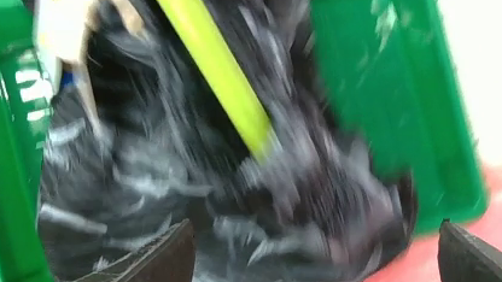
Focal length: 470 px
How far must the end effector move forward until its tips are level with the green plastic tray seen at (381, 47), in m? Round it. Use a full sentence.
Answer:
Projected onto the approach axis, the distance from the fingertips to the green plastic tray seen at (381, 47) comes to 0.29 metres.
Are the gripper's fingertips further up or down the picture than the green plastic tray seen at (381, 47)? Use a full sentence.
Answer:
In the picture, the gripper's fingertips appear further down.
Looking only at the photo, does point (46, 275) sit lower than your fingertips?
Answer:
Yes.
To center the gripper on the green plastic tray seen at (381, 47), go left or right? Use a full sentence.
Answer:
With respect to the fingers, the green plastic tray seen at (381, 47) is located on the right.
